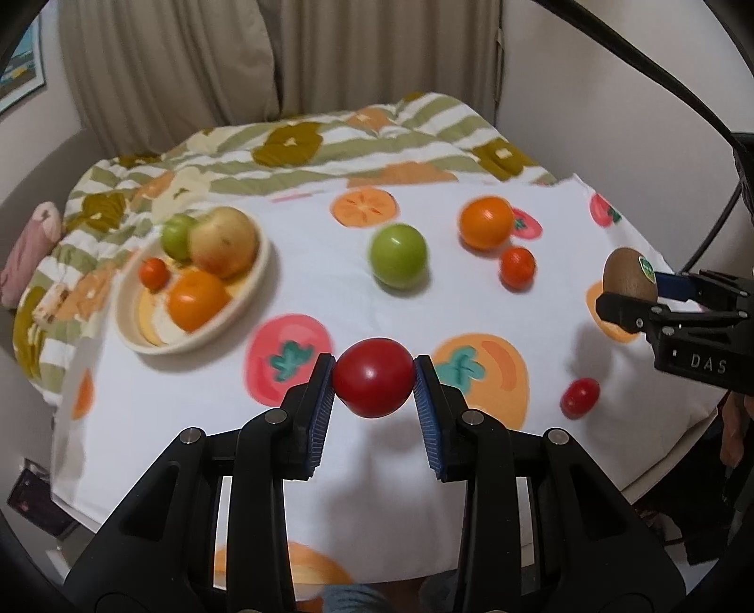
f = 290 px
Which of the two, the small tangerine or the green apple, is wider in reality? green apple
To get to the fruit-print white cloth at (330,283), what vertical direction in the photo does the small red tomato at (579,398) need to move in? up
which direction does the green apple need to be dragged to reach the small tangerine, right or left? right
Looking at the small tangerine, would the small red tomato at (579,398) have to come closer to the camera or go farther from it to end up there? farther
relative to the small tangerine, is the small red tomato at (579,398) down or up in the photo down
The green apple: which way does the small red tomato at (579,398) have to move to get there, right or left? left
